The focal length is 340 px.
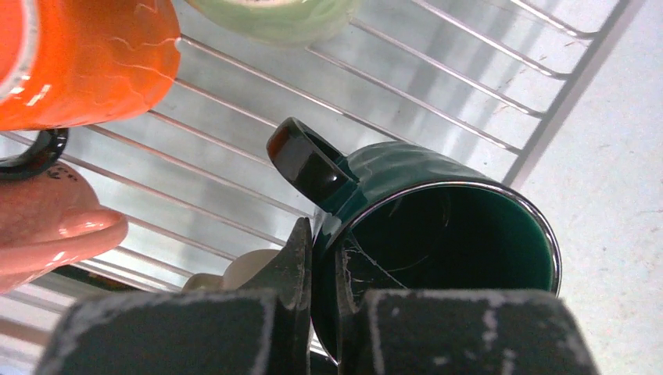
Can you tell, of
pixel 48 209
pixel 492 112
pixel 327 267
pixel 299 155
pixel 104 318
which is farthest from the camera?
pixel 492 112

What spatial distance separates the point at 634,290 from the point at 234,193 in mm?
355

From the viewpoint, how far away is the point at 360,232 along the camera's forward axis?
0.17 m

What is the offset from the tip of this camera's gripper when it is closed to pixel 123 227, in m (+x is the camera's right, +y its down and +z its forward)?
(-0.115, 0.004, 0.037)

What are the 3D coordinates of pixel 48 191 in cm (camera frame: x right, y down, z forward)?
(-15.4, 0.2, 18.0)

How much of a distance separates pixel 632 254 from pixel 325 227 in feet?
1.02

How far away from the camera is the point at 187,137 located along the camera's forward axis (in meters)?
0.24

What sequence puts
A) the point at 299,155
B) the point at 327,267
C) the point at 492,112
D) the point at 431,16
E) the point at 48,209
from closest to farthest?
the point at 327,267
the point at 299,155
the point at 48,209
the point at 431,16
the point at 492,112

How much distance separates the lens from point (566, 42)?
230mm

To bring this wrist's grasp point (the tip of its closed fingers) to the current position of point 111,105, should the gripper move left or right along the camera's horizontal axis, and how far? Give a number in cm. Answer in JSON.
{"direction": "left", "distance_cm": 10.0}

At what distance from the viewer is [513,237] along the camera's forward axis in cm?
13.6

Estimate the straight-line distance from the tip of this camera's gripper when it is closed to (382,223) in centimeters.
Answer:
4.0

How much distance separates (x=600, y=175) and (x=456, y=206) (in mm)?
172

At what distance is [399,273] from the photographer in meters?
0.18

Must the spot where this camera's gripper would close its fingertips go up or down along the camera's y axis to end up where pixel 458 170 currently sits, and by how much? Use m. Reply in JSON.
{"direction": "up", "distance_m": 0.024}

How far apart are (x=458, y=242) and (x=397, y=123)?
0.11m

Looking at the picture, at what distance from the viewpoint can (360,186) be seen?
11.7cm

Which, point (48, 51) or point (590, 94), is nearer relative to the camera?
point (48, 51)

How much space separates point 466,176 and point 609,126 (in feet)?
0.73

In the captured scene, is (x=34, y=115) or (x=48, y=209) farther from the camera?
(x=48, y=209)

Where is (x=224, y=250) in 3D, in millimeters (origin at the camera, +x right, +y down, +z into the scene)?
(-88, 50, 272)

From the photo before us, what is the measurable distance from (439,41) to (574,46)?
0.10m

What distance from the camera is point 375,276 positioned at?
0.08 metres

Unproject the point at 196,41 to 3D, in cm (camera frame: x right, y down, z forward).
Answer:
(-9.1, -9.8, 22.2)

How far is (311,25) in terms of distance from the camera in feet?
0.38

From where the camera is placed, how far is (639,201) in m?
0.27

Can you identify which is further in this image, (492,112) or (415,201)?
(492,112)
